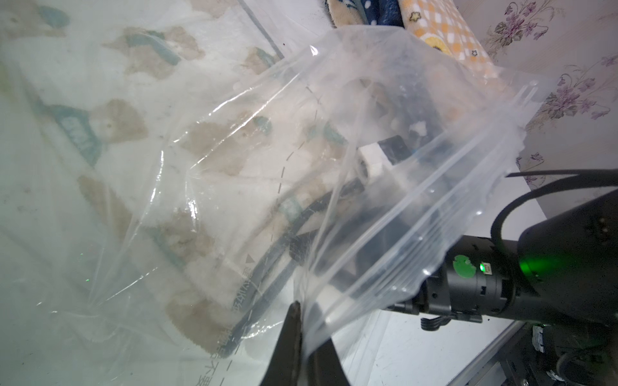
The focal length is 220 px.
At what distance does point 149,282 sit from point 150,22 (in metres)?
0.28

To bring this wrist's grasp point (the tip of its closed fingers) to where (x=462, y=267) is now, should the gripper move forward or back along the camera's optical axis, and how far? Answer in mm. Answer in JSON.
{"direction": "forward", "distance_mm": 65}

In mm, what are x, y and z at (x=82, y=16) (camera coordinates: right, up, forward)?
(-241, 176, 231)

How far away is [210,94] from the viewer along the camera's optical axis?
257 mm

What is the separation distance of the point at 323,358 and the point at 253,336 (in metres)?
0.17

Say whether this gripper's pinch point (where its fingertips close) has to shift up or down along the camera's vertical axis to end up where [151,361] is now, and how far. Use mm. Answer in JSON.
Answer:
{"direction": "down", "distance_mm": 75}

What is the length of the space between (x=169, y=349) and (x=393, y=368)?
233 mm

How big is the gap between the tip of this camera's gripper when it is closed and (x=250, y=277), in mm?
130

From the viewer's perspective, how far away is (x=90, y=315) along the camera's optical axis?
0.16 metres

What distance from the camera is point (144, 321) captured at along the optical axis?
175 millimetres

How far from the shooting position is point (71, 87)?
0.677ft

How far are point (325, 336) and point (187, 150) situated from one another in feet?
0.72

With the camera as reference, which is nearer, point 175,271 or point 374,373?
point 175,271

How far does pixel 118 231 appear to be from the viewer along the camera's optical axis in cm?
18.5

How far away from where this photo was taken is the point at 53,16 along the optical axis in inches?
8.69

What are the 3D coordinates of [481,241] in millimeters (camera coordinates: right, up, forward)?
(142, -38, 176)

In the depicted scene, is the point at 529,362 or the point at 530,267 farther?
the point at 529,362

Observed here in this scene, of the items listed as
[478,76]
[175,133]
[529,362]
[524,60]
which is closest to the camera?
[175,133]

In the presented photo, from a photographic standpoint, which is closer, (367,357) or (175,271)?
(175,271)

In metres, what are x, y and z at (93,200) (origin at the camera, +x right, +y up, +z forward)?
(-0.183, -0.008, 0.186)

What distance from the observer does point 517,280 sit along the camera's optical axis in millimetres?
154

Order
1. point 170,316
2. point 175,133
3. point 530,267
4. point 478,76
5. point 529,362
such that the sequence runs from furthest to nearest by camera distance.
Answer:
point 478,76 > point 529,362 > point 175,133 > point 170,316 > point 530,267

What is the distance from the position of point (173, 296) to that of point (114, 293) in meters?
0.04

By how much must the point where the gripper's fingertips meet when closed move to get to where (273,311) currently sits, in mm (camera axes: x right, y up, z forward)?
(-33, -59, 114)

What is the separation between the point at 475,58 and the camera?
403 millimetres

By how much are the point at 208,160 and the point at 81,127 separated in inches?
4.36

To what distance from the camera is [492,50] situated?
23.68 inches
